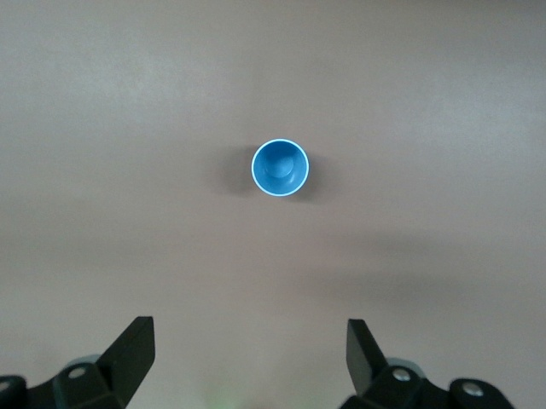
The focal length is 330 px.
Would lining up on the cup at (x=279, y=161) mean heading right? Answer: Yep
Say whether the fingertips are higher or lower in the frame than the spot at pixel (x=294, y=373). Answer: Higher.
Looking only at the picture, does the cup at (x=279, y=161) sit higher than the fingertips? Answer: Yep.
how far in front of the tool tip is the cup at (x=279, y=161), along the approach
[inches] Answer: 16.0 inches.
